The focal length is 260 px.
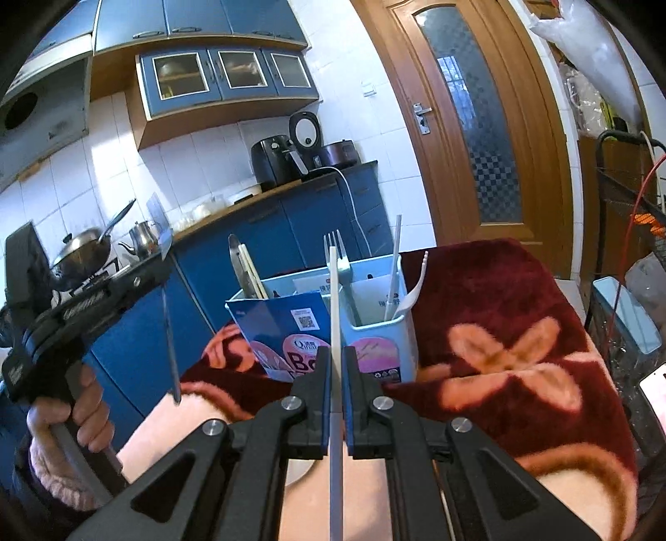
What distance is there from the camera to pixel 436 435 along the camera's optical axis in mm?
67

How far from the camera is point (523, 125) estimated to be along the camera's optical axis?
79.0cm

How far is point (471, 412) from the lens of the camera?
17.5 centimetres

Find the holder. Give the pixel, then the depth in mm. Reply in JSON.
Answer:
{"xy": [375, 329], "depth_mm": 216}

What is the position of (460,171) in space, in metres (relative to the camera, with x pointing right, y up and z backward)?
(0.675, 0.625, -1.139)

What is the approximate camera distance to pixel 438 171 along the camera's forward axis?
1.207 meters

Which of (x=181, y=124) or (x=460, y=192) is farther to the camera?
(x=460, y=192)

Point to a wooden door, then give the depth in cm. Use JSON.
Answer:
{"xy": [479, 125], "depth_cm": 93.6}

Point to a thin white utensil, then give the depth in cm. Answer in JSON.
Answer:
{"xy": [334, 317], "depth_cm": 13.7}

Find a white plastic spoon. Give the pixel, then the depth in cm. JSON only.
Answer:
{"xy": [415, 292], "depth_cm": 20.4}

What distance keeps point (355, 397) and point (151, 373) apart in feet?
2.603

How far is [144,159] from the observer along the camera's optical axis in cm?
88.0

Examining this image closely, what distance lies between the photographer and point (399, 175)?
1.385 meters

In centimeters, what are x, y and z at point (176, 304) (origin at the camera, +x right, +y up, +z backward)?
(-47.8, -4.6, -66.9)

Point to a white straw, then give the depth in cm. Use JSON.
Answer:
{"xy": [394, 267], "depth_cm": 23.7}

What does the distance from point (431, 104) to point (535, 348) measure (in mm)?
1331

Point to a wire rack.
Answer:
(625, 200)

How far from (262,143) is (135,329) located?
101.4 cm

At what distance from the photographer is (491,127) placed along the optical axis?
90.4cm

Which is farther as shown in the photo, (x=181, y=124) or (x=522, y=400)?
(x=181, y=124)

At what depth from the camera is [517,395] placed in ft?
0.545

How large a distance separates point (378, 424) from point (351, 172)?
137.8 centimetres
